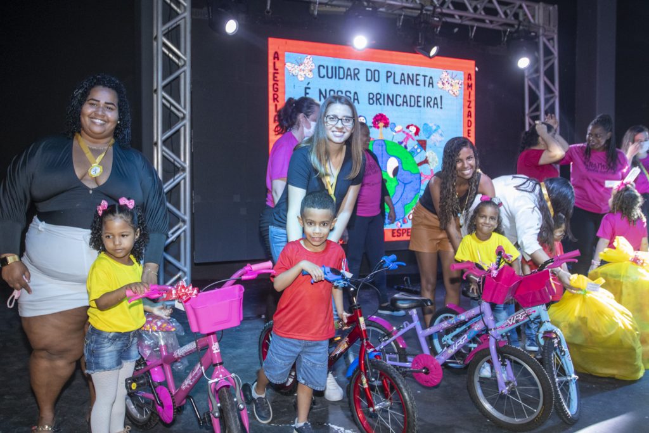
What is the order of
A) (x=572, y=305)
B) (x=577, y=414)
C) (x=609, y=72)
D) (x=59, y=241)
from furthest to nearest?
1. (x=609, y=72)
2. (x=572, y=305)
3. (x=577, y=414)
4. (x=59, y=241)

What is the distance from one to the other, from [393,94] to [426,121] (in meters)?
0.64

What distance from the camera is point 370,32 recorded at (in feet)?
22.9

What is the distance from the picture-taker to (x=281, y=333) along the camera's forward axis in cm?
255

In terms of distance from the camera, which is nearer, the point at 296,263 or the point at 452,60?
the point at 296,263

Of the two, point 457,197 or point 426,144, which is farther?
point 426,144

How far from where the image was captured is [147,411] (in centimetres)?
287

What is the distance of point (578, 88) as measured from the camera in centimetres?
777

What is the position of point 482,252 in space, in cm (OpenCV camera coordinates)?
(103, 24, 354)

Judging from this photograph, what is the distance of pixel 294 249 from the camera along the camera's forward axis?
2.53 metres

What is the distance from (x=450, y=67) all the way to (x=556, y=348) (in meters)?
5.66

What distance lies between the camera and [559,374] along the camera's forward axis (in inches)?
127

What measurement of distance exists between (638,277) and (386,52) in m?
4.62

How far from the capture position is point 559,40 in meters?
8.09

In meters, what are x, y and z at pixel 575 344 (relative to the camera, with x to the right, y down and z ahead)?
(1.69, 0.87, 3.65)

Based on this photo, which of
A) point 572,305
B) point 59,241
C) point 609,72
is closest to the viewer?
point 59,241

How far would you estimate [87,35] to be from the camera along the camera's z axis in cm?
627

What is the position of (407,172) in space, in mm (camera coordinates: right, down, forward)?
(1144, -614, 7477)

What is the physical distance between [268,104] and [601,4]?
187 inches

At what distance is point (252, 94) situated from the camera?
6.75 meters

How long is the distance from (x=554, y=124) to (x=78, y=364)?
190 inches

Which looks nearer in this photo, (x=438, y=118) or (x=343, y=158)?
(x=343, y=158)

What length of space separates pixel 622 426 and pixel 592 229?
2685mm
